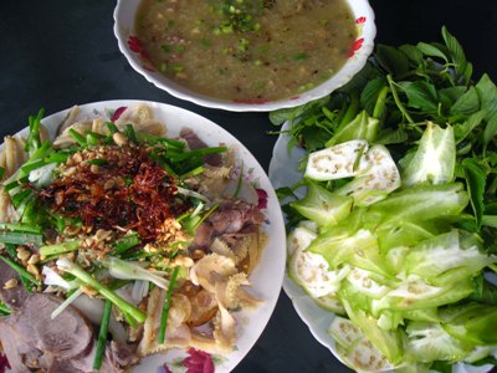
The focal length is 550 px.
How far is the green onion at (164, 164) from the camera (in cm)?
40.6
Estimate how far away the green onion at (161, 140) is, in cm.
45.8
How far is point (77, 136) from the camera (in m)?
0.421
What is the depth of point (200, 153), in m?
0.448
